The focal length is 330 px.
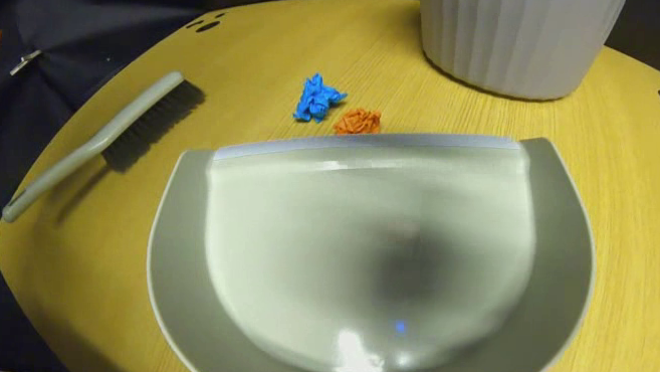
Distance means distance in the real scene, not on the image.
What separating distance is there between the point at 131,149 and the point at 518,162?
0.37 m

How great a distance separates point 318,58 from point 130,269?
1.093 ft

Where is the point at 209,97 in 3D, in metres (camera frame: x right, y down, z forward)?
(-0.152, -0.133, 0.374)

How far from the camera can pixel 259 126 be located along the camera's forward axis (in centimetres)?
31.0

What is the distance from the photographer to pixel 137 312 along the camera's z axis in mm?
212

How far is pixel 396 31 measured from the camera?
1.291ft

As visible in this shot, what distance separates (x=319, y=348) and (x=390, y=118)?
222mm

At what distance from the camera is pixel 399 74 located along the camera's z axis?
0.32 meters

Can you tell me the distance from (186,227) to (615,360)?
0.29 m

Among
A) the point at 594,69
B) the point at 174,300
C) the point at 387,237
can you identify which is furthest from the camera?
the point at 594,69

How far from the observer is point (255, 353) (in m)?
0.14

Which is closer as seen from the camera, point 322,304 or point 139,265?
point 322,304

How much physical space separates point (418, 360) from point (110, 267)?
28.2 cm

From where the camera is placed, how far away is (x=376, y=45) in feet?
1.23

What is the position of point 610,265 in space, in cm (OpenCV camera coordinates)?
(19.8, 5.2, 15.7)

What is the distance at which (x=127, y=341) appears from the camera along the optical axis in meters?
0.20

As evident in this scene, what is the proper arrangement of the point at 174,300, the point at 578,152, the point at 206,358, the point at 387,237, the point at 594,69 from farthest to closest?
the point at 594,69, the point at 578,152, the point at 387,237, the point at 174,300, the point at 206,358

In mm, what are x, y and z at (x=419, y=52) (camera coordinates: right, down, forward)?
(98, -189, 349)

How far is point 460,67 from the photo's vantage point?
0.909 ft

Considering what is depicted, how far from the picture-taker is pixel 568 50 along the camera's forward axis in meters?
0.19

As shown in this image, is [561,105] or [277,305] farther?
[561,105]
